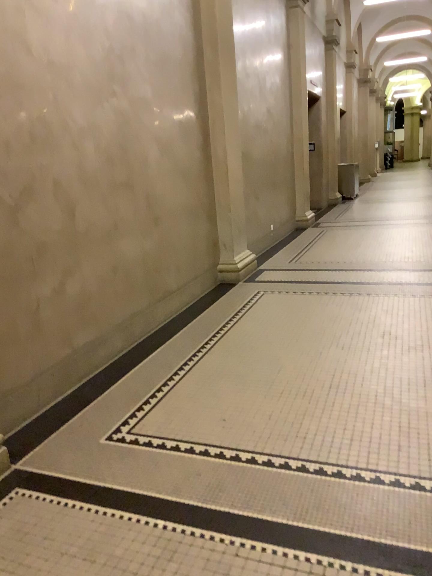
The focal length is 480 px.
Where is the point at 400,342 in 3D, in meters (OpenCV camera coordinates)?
(1.35, 0.44, 3.48)

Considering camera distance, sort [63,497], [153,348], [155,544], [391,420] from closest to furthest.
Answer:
[155,544]
[63,497]
[391,420]
[153,348]

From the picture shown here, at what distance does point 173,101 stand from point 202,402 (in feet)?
9.74

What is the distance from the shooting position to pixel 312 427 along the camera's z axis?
2.48 meters

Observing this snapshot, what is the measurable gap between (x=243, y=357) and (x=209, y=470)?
1.30 m

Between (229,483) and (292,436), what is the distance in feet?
1.55

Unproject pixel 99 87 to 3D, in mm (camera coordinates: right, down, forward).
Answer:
(-824, -1377, 3393)

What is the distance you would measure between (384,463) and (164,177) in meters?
3.07

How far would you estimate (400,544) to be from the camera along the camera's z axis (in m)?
1.70

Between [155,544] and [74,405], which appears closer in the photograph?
[155,544]

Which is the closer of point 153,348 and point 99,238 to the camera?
point 99,238

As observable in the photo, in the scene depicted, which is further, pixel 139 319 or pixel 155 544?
pixel 139 319

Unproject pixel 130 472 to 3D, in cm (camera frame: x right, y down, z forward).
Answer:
(-39, 89, 223)

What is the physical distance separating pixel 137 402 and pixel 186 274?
210 centimetres

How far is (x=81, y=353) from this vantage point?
328 cm

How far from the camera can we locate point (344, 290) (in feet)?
16.2

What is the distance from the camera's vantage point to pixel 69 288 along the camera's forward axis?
3162mm

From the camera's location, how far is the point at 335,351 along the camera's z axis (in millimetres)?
3426

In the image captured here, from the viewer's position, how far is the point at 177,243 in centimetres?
464

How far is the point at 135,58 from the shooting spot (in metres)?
3.84

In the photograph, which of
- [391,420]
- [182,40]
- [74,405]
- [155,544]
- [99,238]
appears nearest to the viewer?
[155,544]

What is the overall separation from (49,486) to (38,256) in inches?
52.2

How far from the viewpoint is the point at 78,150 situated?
320 cm
